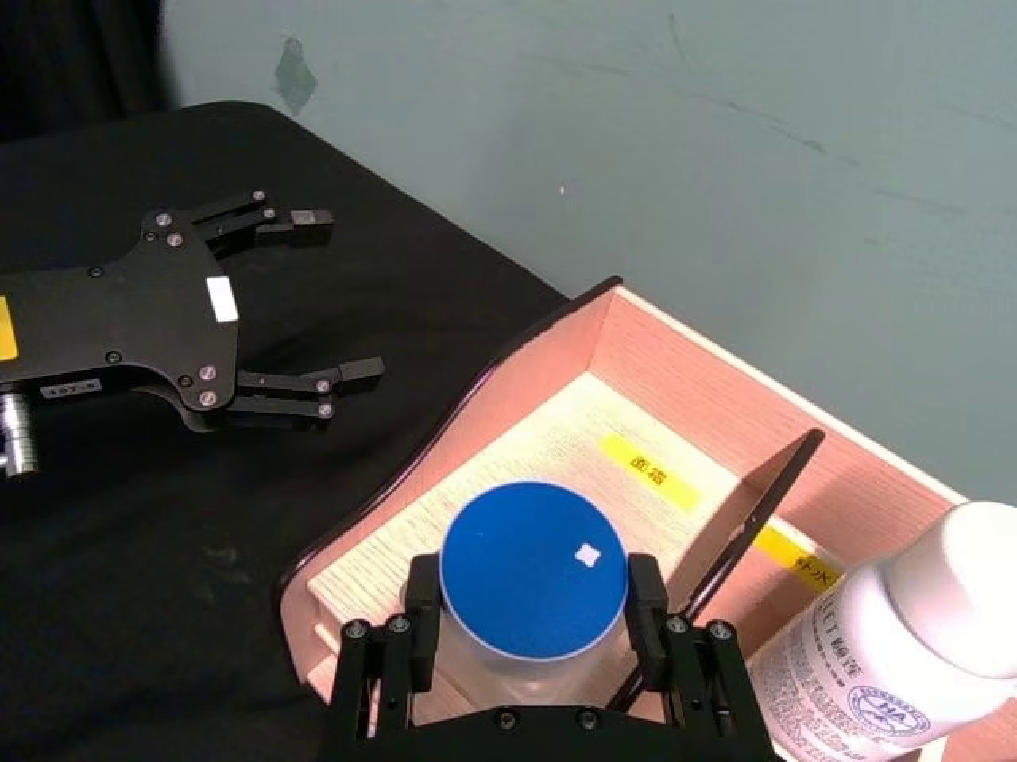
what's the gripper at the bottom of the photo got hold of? a jar with a blue top
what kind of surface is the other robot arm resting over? it's over a table or surface covered in black cloth, next to a grey-green wall.
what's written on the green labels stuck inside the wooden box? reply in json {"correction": "the labels inside the box are yellow, not green", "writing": "chinese characters in dark ink"}
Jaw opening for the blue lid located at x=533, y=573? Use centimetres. 5 cm
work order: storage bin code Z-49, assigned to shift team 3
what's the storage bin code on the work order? the storage bin code is Z-49.
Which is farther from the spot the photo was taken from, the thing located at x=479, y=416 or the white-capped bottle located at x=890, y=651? the thing located at x=479, y=416
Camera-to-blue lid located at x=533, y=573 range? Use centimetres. 16 cm
